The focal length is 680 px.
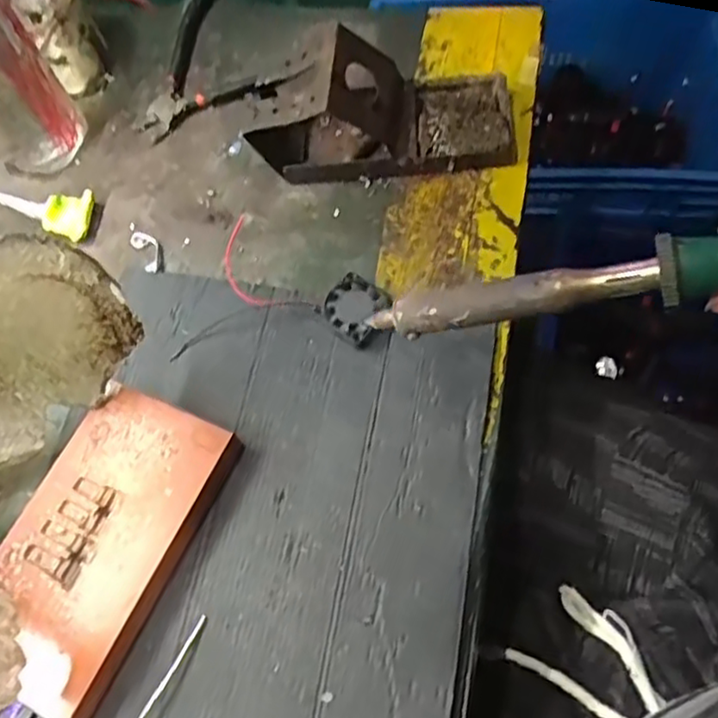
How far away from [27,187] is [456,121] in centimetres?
32.9

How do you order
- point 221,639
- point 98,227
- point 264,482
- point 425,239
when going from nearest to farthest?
point 221,639 → point 264,482 → point 425,239 → point 98,227

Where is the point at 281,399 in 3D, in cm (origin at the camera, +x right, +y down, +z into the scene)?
(-4.8, 2.5, 42.3)

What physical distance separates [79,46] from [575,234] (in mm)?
785

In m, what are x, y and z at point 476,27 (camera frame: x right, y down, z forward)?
(0.089, -0.251, 0.523)

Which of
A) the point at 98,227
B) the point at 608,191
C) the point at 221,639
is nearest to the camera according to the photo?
the point at 221,639

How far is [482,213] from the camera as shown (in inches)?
18.11

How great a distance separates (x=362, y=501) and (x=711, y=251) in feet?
0.707

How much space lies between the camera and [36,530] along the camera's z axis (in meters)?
0.384

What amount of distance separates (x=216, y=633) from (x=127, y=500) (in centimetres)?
8.9

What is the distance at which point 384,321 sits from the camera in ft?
1.133

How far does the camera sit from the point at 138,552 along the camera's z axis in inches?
14.47

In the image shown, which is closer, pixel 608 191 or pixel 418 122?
pixel 418 122

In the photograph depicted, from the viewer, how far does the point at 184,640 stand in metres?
0.368

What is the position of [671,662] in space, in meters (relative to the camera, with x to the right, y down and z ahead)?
(0.178, 0.173, 0.390)

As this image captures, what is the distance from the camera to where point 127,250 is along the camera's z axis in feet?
1.604

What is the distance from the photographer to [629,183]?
3.132ft

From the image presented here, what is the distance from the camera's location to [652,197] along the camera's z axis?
965 millimetres

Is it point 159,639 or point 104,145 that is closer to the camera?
point 159,639

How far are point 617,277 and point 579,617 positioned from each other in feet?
0.724

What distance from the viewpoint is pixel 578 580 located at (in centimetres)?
44.3

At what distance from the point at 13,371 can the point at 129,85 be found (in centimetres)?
29.5

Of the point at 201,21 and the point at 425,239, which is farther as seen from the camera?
the point at 201,21
